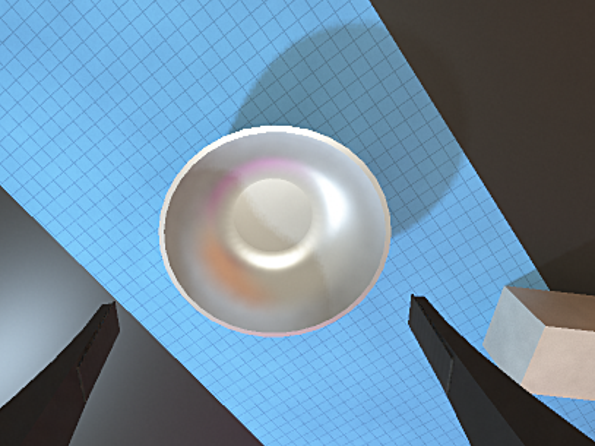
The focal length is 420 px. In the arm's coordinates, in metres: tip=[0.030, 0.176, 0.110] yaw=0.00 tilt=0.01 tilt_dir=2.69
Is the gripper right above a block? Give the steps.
Block: at (562, 344)
Where the gripper would land: (262, 198)
Error right in the image: about 0.179 m
Error up in the image: about -0.083 m
Image right, in the arm's axes = (cos(yaw), sin(yaw)) = (cos(0.00), sin(0.00)) = (1.000, 0.000)
Image up, in the arm's axes = (-sin(yaw), cos(yaw)) = (0.000, 1.000)
Move = error right * image right + error up * image up = 0.179 * (1.000, 0.000) + (-0.083) * (0.000, 1.000) = (0.179, -0.083) m
New position = tip + move = (0.030, 0.176) + (0.179, -0.083) = (0.209, 0.093) m
Length of the move = sqrt(0.179^2 + (-0.083)^2) = 0.197 m
Lined up (within 0.02 m)? 0.197 >= 0.02, so no
